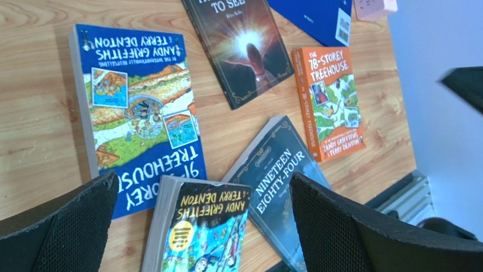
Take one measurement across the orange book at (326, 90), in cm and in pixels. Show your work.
True size ~ 19.6 cm
Endpoints: (319, 46), (338, 155)
Apparent size = sqrt((338 - 319)**2 + (155 - 46)**2) = 111 px
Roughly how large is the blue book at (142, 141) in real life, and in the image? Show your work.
True size ~ 19.7 cm
Endpoints: (124, 29), (153, 206)
Apparent size = sqrt((153 - 124)**2 + (206 - 29)**2) = 179 px
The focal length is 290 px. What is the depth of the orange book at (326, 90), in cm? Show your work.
Depth = focal length * true size / apparent size = 290 * 19.6 / 111 = 51.2 cm
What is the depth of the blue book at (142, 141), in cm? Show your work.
Depth = focal length * true size / apparent size = 290 * 19.7 / 179 = 31.9 cm
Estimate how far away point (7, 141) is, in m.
0.274
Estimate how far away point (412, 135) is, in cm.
76.0
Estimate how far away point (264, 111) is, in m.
0.462
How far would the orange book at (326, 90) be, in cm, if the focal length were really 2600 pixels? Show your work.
Depth = focal length * true size / apparent size = 2600 * 19.6 / 111 = 459.1 cm
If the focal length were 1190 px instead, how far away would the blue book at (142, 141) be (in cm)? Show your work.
Depth = focal length * true size / apparent size = 1190 * 19.7 / 179 = 131.0 cm
